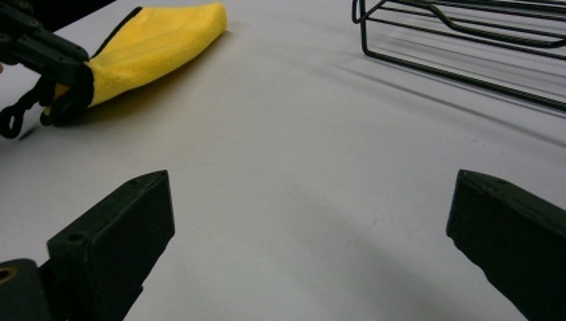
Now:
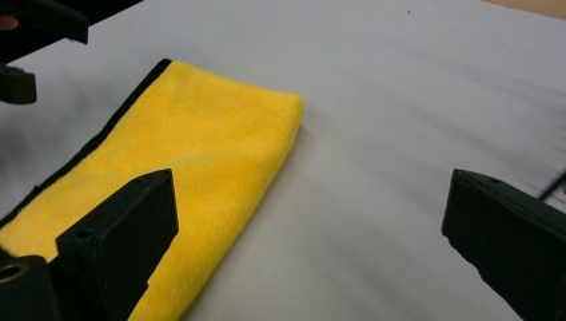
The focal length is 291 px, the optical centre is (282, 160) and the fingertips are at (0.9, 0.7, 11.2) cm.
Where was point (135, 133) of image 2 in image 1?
[119, 45]
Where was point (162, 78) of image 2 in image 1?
[137, 17]
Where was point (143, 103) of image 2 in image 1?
[124, 32]
